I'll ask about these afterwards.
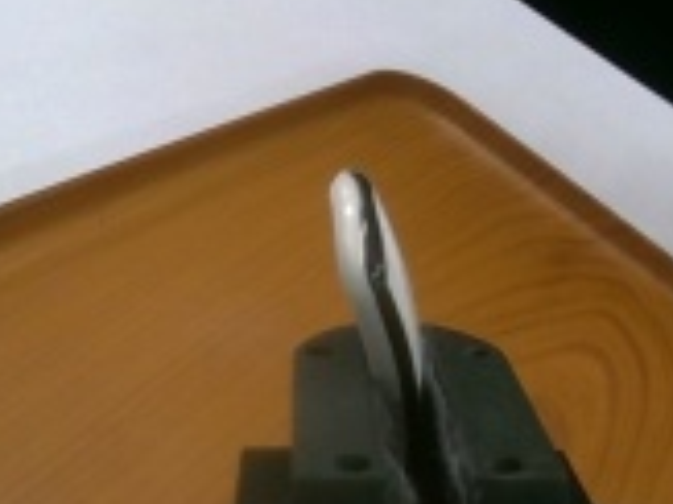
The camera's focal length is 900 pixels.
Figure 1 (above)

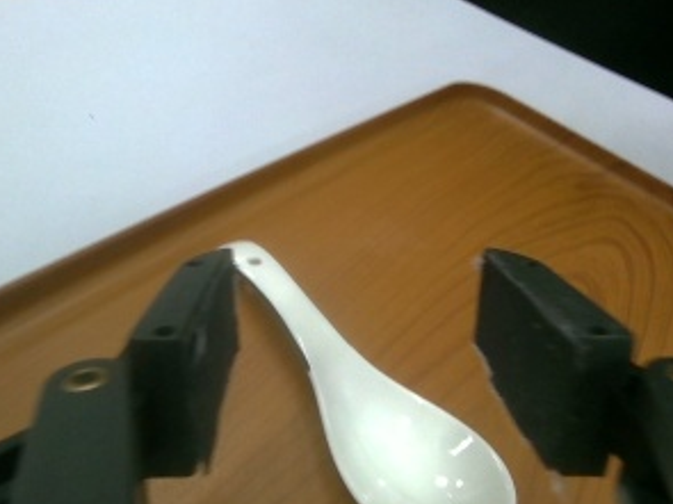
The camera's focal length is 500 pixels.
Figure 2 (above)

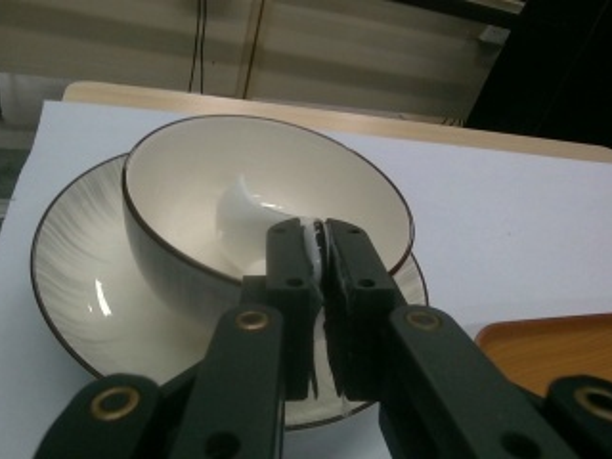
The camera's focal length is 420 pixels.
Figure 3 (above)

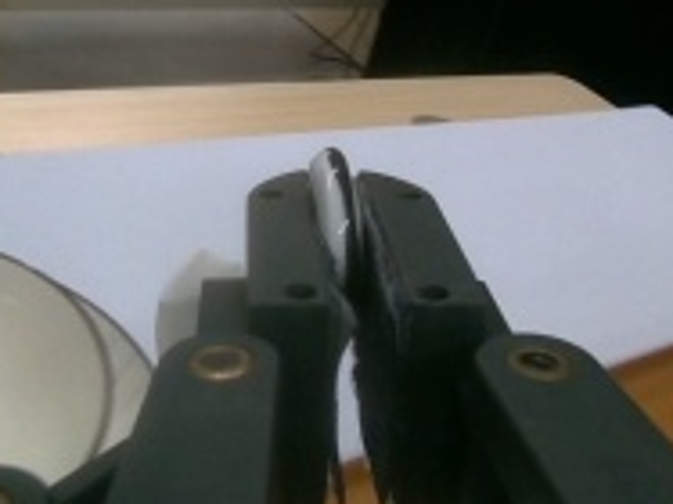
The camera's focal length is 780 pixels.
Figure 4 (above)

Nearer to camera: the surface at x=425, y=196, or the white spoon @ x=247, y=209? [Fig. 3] The white spoon @ x=247, y=209.
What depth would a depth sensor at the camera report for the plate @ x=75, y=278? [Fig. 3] Roughly 170 millimetres.
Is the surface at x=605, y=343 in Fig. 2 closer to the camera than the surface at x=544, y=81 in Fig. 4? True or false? True.
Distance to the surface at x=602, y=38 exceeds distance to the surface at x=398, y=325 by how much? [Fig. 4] Roughly 1319 millimetres.
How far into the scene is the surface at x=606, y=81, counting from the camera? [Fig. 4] Roughly 1404 millimetres.
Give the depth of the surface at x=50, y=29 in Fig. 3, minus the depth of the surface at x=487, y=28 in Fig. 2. 587 millimetres.
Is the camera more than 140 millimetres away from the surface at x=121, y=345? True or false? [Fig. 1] True.
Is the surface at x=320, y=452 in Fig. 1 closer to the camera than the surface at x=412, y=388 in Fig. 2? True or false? True.
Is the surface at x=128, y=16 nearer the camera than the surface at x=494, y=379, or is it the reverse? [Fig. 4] The surface at x=494, y=379.
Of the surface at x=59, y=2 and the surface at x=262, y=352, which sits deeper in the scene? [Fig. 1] The surface at x=59, y=2.
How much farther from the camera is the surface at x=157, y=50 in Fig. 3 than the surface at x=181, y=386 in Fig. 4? 1154 millimetres.
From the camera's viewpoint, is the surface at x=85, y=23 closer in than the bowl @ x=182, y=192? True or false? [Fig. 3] False.
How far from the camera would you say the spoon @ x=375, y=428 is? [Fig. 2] Roughly 152 millimetres.
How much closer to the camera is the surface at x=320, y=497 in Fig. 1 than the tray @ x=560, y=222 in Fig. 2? 203 millimetres.
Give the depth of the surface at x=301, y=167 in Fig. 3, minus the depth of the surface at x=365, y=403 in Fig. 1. 117 millimetres.
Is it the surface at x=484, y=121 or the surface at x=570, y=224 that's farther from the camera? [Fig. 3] The surface at x=484, y=121.
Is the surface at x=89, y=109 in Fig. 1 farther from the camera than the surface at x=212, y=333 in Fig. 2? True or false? True.
